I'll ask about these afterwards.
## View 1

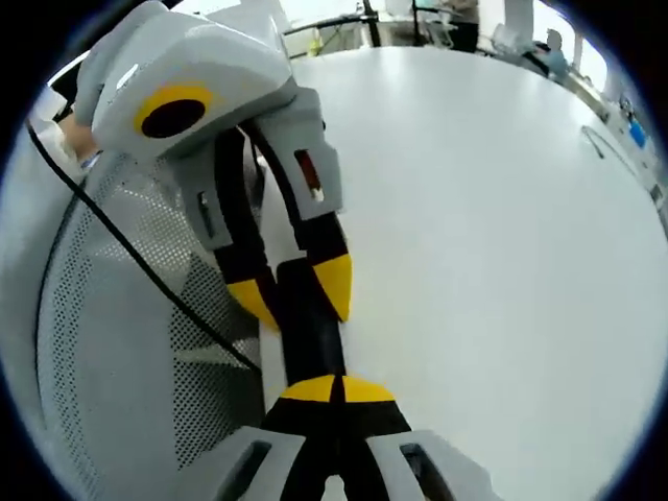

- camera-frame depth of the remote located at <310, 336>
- ~12.9 cm.
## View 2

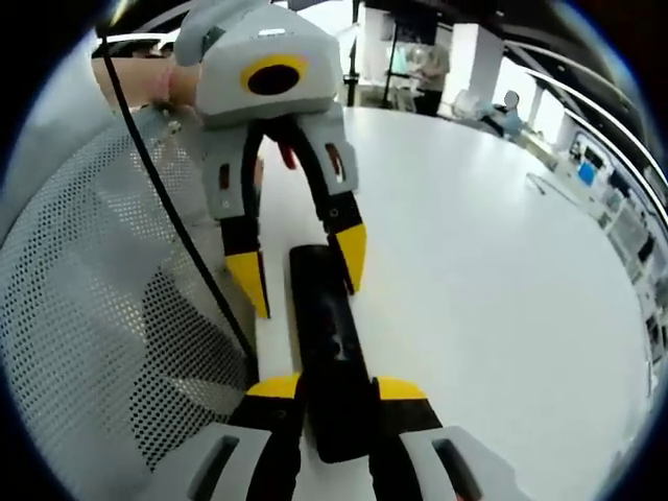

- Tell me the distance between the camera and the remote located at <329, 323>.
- ~12.7 cm.
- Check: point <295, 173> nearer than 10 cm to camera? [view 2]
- Nope.
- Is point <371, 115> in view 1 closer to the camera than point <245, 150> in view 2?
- Nope.
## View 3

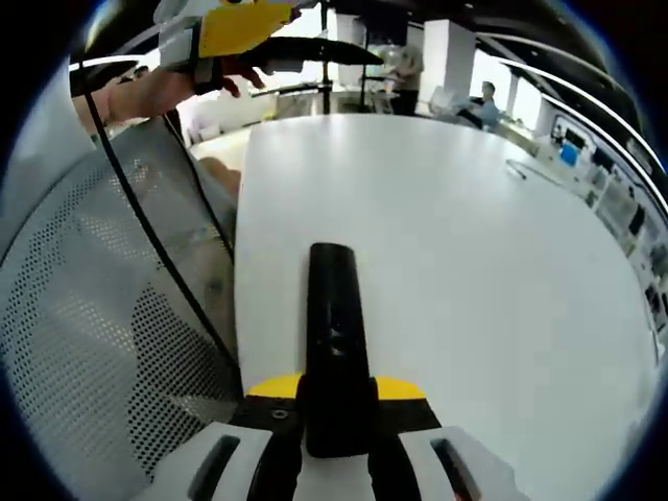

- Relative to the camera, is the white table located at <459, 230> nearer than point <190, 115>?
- Yep.
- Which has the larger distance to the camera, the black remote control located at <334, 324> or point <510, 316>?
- Point <510, 316>.
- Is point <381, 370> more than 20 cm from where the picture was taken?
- Nope.
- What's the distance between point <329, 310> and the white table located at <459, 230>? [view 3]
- ~18.2 cm.
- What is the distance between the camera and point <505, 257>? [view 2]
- ~19.6 cm.
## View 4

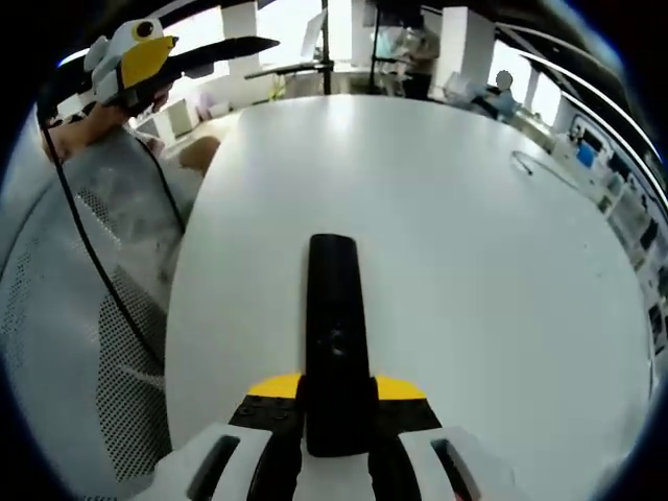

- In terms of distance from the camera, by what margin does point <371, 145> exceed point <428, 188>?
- ~6.1 cm.
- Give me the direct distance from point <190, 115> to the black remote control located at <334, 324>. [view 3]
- ~460.4 cm.
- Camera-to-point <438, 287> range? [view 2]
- ~16.9 cm.
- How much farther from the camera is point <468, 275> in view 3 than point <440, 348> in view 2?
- 4.1 cm.
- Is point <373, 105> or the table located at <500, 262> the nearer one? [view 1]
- The table located at <500, 262>.
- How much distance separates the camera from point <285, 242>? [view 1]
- ~17.3 cm.
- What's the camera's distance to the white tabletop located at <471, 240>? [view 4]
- ~19.1 cm.
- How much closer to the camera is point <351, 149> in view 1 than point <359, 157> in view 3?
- 13.8 cm.
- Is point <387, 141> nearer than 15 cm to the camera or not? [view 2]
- Nope.
